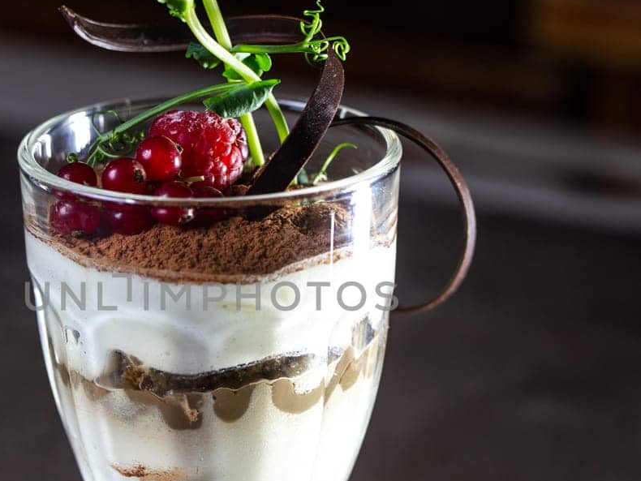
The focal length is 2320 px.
How long is the dark chocolate garnish at (307, 121) physically? No need to be exact.
Answer:
About 4 inches
Does the raspberry at (205, 144) measure less than 0.39 inches from side to side? Reply YES or NO.
Answer:
NO
How far is the dark chocolate garnish at (307, 121) from me, looking through this camera? No need to be exact.
Answer:
About 19 inches
Along the viewing direction, how far away is the glass rim at (204, 201)? No need to be exact.
Answer:
About 19 inches
